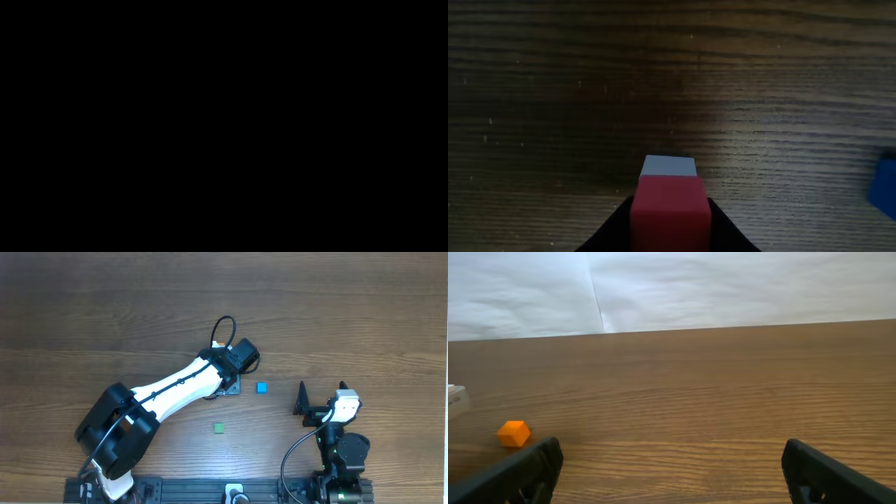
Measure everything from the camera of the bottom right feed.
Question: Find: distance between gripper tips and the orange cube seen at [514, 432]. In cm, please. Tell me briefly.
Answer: roughly 31.9cm

